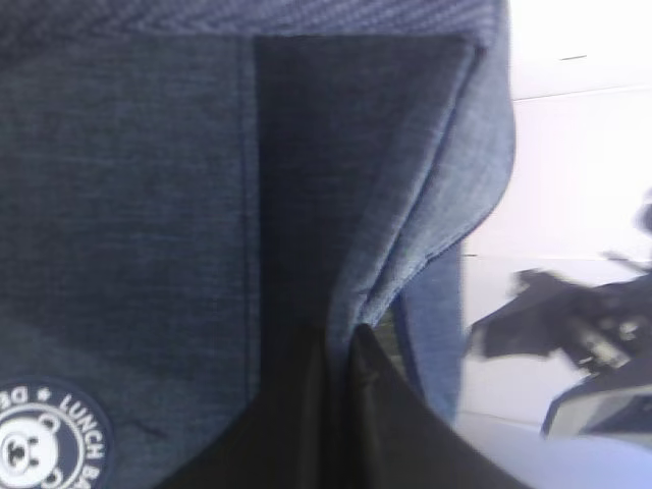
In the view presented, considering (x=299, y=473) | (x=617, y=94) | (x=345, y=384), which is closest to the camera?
(x=299, y=473)

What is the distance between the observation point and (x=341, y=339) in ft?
0.35

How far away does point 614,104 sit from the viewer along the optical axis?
0.93 metres

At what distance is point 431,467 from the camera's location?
0.07 meters

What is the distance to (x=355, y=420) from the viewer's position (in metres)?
0.08

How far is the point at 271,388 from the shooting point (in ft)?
0.29

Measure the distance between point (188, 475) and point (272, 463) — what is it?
1.1 cm

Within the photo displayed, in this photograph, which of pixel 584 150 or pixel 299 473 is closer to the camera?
pixel 299 473

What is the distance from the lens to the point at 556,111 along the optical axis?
97.2 centimetres

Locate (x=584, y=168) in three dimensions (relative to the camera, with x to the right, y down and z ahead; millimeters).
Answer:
(503, -115, 983)

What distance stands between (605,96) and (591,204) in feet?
0.67

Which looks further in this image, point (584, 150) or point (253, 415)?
point (584, 150)

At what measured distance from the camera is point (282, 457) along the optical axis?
0.07m

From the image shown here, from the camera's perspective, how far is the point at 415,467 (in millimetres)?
66

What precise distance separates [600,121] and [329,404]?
1.02 m

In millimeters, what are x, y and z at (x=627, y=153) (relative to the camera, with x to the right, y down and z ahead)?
(560, -139, 942)

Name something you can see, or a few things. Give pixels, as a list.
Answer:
- bag [142,205]

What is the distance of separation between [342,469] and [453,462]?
0.090 feet
